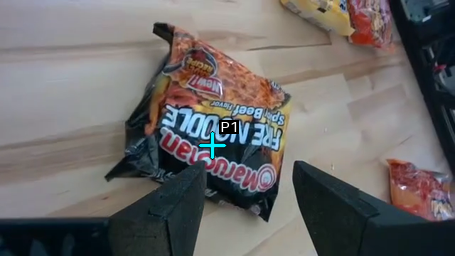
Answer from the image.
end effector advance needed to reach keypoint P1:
5 cm.
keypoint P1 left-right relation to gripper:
Left.
